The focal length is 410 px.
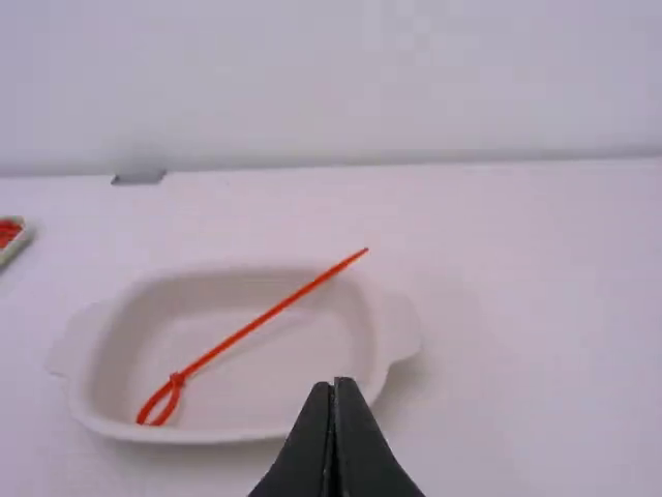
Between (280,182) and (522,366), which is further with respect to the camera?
(280,182)

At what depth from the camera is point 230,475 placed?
0.237 metres

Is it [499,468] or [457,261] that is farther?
[457,261]

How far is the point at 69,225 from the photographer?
45.1cm

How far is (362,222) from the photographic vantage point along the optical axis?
1.463ft

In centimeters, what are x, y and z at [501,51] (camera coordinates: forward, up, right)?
(48.4, 24.3, 20.3)

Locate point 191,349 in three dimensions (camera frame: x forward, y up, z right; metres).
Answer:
(0.310, -0.074, -0.108)

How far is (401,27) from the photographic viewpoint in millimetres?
467

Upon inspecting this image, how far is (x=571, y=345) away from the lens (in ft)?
1.014

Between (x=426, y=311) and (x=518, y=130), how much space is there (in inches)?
13.56

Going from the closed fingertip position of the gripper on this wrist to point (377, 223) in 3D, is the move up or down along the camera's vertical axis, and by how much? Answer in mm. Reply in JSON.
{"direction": "up", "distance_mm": 68}

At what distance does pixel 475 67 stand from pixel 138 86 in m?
0.418

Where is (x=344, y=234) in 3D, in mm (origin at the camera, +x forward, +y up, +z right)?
(429, 20, 13)

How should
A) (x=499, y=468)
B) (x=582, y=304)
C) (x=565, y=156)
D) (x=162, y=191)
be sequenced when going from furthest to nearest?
(x=565, y=156)
(x=162, y=191)
(x=582, y=304)
(x=499, y=468)

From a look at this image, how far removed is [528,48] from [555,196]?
0.181 meters

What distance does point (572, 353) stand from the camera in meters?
0.303

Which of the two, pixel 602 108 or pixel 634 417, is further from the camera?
pixel 602 108

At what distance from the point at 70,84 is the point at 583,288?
614mm

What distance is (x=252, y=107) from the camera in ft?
1.702

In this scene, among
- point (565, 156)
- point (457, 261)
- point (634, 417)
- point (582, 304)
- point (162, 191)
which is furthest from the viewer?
point (565, 156)

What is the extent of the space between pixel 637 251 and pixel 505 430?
26.5cm

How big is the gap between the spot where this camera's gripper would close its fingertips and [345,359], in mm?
206

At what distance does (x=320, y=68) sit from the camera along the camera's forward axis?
49.3 cm

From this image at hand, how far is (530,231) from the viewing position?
16.87 inches

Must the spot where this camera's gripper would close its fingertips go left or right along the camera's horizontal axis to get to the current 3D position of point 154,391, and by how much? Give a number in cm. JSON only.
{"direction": "left", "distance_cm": 12.5}

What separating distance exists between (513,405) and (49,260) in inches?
17.18

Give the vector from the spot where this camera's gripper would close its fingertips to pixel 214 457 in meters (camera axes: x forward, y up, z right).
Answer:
(0.150, -0.089, -0.072)
